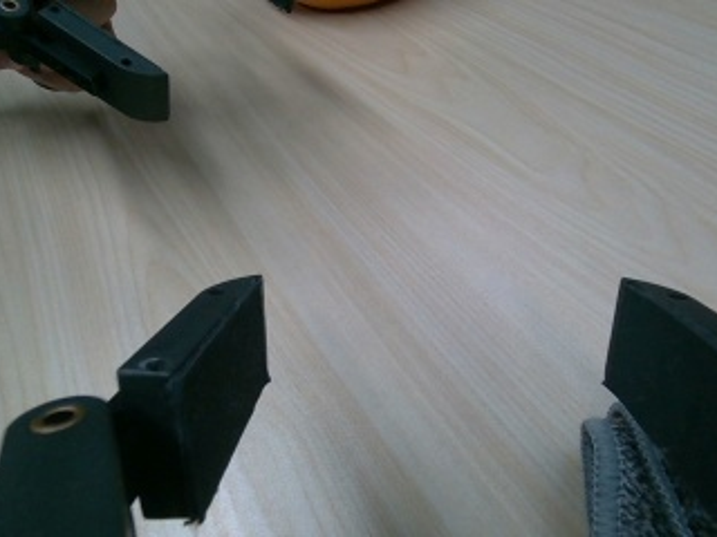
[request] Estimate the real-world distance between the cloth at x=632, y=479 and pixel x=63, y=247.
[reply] Approximately 23.0 centimetres
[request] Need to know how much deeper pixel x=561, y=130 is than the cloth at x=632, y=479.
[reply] Approximately 12.1 centimetres
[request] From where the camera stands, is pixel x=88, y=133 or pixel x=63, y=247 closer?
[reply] Pixel x=63, y=247
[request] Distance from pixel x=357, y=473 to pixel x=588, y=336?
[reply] Approximately 8.6 centimetres
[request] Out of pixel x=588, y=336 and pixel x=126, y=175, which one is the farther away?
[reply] Pixel x=126, y=175
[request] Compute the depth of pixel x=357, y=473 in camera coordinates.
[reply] Approximately 14.0 centimetres
